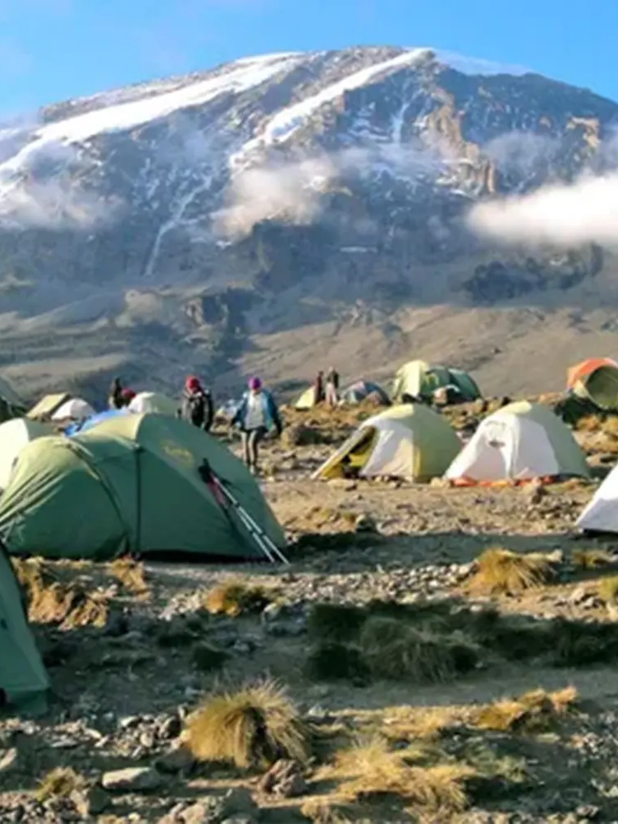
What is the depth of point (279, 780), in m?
7.90
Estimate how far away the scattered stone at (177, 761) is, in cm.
832.8
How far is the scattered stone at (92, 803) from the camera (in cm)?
761.3
